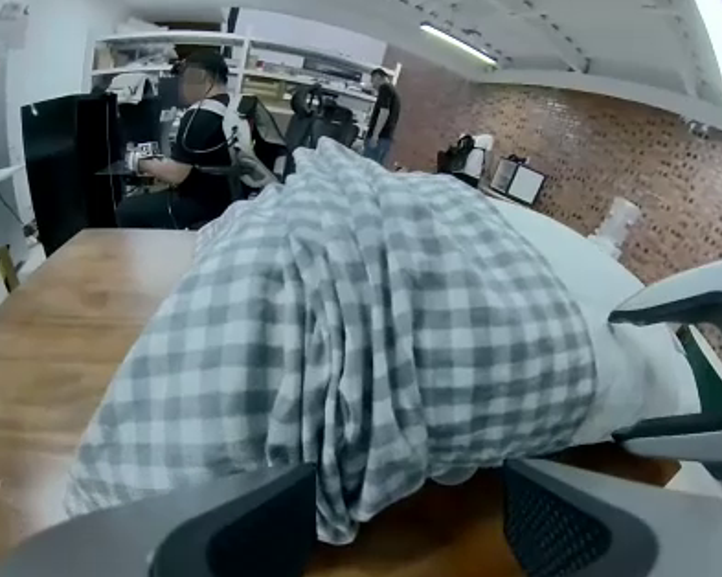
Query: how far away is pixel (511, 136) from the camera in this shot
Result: 329 centimetres
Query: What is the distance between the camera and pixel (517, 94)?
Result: 320 centimetres
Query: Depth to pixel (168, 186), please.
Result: 119 centimetres
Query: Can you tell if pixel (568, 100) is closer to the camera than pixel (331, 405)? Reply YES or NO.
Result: NO
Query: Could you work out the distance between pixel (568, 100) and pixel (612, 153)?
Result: 98 centimetres
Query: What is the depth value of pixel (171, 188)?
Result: 120 centimetres
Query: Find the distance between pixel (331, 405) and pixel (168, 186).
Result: 150 centimetres
